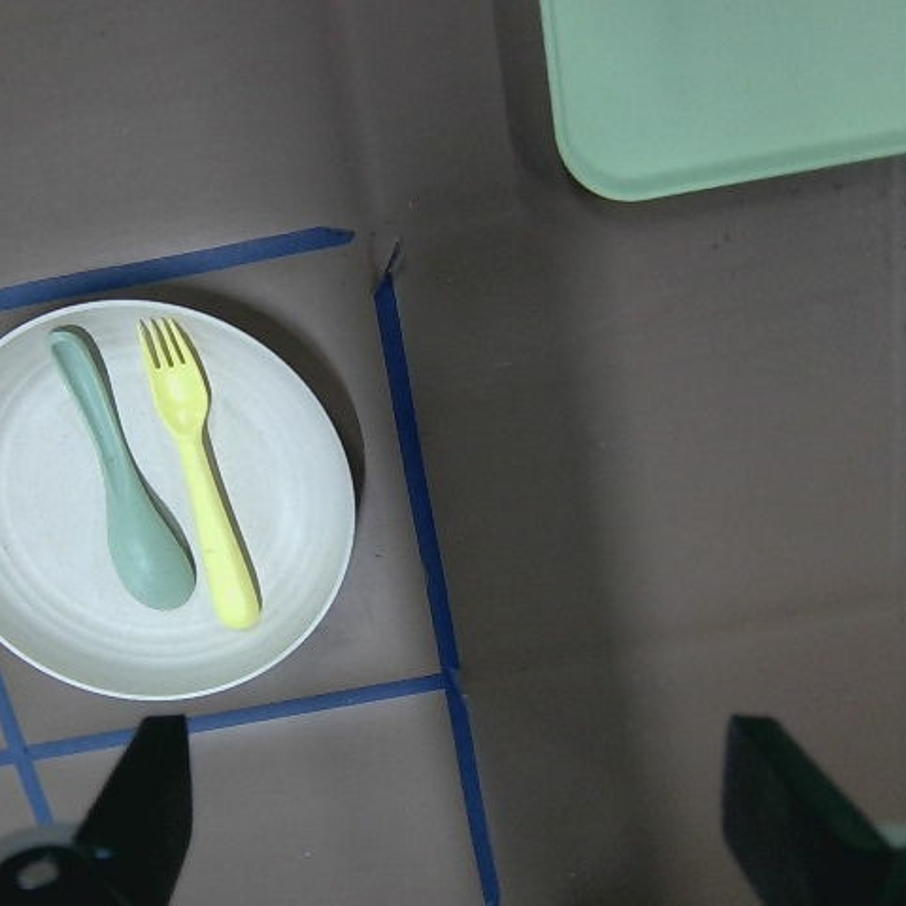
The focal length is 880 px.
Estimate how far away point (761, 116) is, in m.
0.387
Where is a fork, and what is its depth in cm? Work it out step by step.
Location: (168, 357)
Opposite edges: (161, 320), (242, 626)
Size in pixels = √((242 - 161)² + (626 - 320)²) = 317 px
True size ≈ 15.7 cm
Depth = focal length × true size / size in pixels = 880 × 15.7 / 317 = 43.6 cm
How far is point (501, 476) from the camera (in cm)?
43.8
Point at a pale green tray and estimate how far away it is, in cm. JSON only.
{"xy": [682, 95], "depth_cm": 38.4}
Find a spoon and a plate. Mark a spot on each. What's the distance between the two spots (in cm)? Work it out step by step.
Spoon: at (153, 561), depth ≈ 43.8 cm
Plate: at (14, 472), depth ≈ 43.1 cm
Offset in the image plane ≈ 8.0 cm
Depth offset = 43.8 - 43.1 = 0.7 cm
Distance = √(offset in the image plane² + depth offset²) = √(8.0² + 0.7²) = 8.0 cm
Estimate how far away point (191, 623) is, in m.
0.457
